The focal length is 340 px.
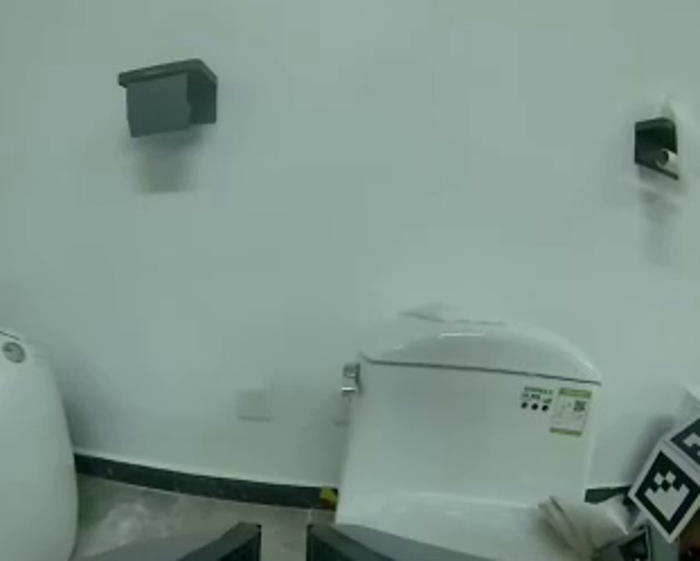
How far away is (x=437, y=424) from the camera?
18.42 inches

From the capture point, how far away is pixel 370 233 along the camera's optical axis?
74.0 cm

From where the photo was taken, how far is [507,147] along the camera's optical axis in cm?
72.4

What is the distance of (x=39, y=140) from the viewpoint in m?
0.650

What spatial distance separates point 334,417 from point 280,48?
85.8cm

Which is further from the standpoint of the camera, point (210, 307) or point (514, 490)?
point (210, 307)

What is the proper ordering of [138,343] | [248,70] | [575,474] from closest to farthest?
1. [575,474]
2. [248,70]
3. [138,343]

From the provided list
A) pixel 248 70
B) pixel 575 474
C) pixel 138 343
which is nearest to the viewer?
pixel 575 474

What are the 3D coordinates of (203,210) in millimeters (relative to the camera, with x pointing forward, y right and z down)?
(713, -317, -164)

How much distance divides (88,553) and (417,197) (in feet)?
3.934

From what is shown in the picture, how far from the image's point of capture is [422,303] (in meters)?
0.770

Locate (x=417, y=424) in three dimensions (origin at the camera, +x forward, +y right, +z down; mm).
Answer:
(467, 104, 206)

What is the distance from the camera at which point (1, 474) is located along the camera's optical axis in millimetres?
340

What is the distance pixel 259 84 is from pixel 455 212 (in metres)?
0.491

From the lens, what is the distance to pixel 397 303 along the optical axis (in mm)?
766

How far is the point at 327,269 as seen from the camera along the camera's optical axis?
0.746 meters

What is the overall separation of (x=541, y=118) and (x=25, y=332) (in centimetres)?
145.6

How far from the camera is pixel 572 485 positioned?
1.451 feet

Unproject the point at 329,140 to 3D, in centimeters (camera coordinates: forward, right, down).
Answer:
(70.6, -3.6, -29.2)

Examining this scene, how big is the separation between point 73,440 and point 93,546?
1.246ft

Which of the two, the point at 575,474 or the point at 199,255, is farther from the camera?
the point at 199,255

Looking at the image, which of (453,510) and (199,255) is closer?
(453,510)

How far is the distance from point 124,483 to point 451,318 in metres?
1.085
